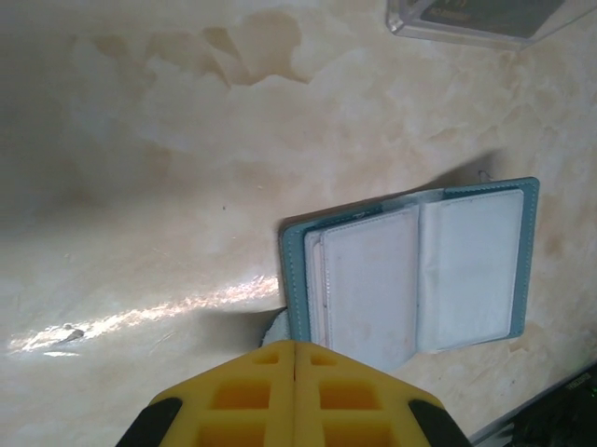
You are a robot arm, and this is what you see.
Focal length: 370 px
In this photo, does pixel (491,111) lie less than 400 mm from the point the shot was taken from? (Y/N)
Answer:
Y
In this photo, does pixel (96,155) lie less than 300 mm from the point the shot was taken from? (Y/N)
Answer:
Y
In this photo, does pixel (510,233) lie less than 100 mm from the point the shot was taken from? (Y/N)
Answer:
N
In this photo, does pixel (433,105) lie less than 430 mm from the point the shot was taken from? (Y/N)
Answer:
Y
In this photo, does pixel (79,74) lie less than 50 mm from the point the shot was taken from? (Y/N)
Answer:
N
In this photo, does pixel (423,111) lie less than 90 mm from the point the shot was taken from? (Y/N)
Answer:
N
